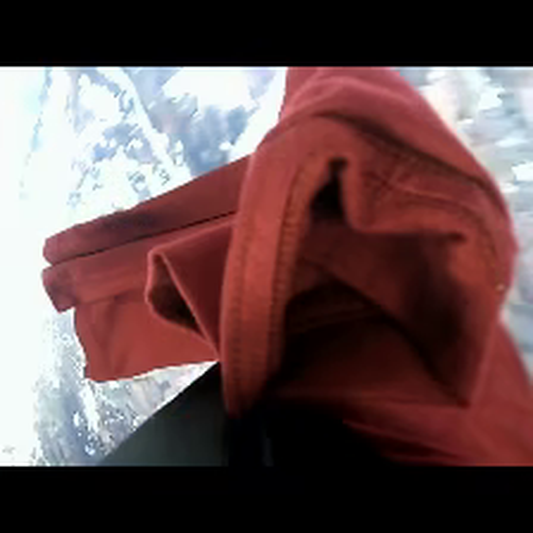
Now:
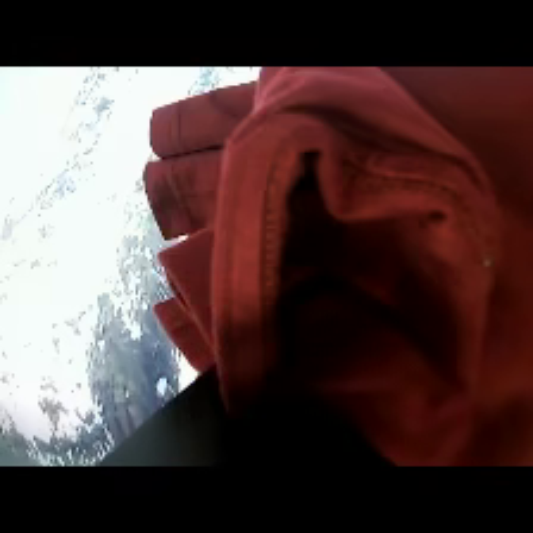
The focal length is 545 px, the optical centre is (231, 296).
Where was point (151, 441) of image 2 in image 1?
on the gripper
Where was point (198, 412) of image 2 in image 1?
on the gripper
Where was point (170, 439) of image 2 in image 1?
on the gripper
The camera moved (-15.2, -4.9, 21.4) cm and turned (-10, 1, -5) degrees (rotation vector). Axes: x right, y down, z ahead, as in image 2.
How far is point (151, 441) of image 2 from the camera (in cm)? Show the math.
Match in image 1: it moves with the camera, so can't triangulate
Depth by eye ≈ 11.0 cm
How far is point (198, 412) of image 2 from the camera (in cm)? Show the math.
Match in image 1: it moves with the camera, so can't triangulate
Depth by eye ≈ 12.2 cm
